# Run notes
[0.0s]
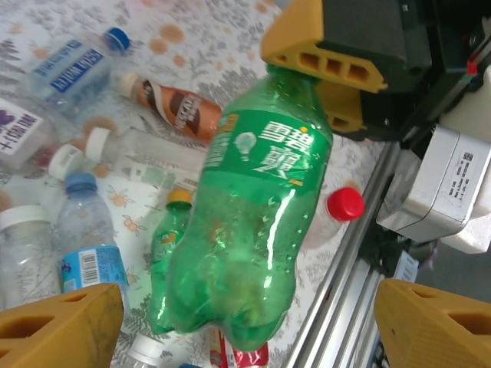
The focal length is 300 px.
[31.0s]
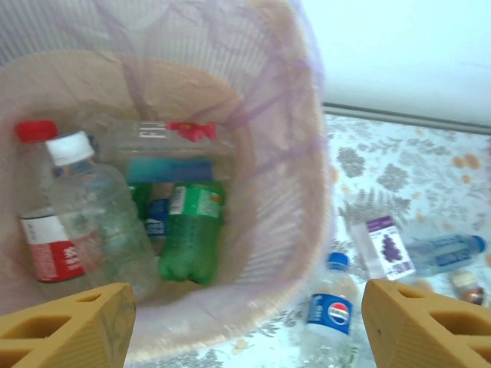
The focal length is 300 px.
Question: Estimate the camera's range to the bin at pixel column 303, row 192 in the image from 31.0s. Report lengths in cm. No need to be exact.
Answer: 17

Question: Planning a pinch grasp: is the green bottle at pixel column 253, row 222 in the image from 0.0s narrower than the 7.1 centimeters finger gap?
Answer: yes

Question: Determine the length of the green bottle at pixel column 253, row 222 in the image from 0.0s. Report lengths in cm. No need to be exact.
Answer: 13

